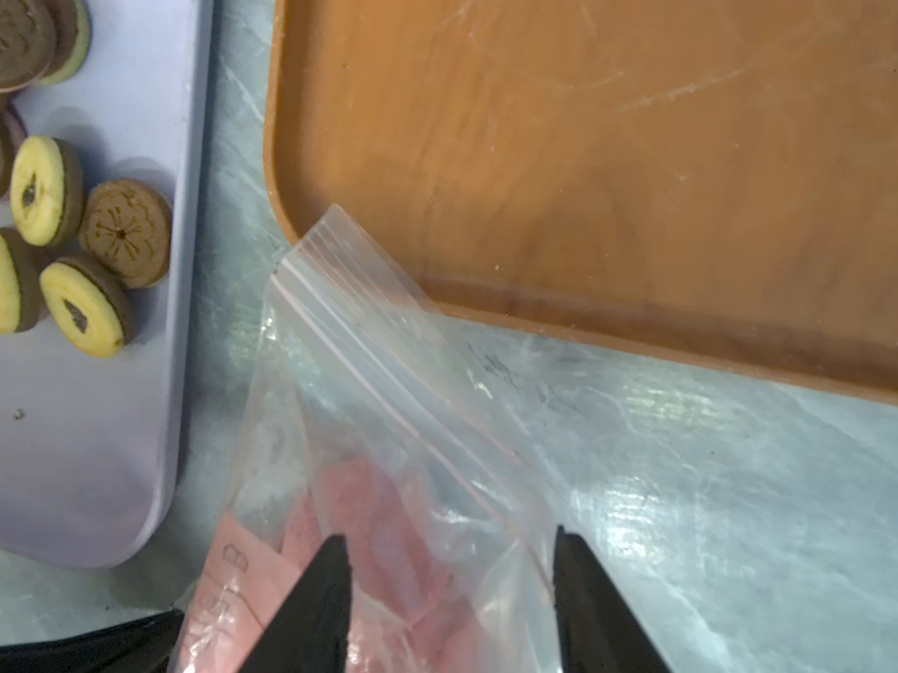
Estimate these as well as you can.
Input: Still short of the wooden tray at pixel (762, 101) after the jaws advance 4 cm straight ahead?
A) Yes B) No
Output: A)
Input: sideways + vertical offset from gripper axis to the wooden tray at pixel (762, 101)
A) 7.7 cm to the right, then 6.5 cm down B) 7.7 cm to the left, then 6.5 cm up C) 7.7 cm to the left, then 6.5 cm down D) 7.7 cm to the right, then 6.5 cm up
Output: D)
Input: distance from camera to the lilac tray at pixel (12, 439)?
A) 30.4 cm B) 18.3 cm
Output: B)
Input: Would you say the lilac tray at pixel (12, 439) is left or right of the gripper?
A) right B) left
Output: B)
